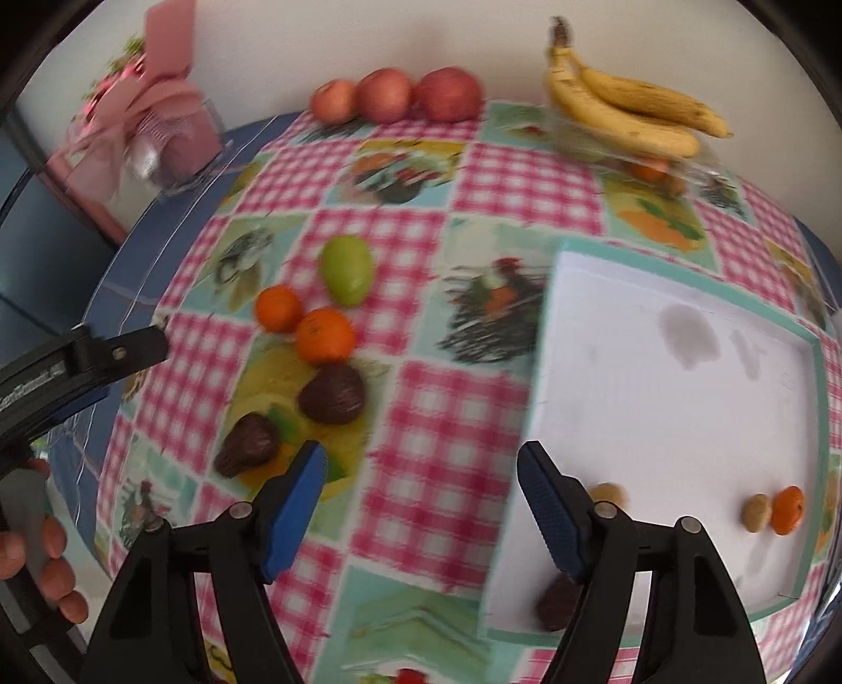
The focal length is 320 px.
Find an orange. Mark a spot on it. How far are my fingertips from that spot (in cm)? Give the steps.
Where the fingertips would meet: at (422, 450), depth: about 12.9 cm
Orange: at (326, 338), depth: about 18.1 cm
Ahead = object depth - fingertip depth = 18.1 - 12.9 = 5.2 cm
Right of the fingertips: about -5.5 cm
Down from the fingertips: about -5.0 cm
Straight-line distance = sqrt(ahead^2 + right^2 + down^2) = sqrt(5.2^2 + (-5.5)^2 + (-5.0)^2) = 9.1 cm
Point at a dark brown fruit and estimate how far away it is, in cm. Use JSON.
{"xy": [252, 442], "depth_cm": 16.7}
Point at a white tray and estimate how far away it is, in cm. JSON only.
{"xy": [677, 388], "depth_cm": 15.8}
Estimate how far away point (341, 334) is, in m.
0.185
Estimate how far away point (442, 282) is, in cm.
21.6
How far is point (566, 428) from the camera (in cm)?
16.5
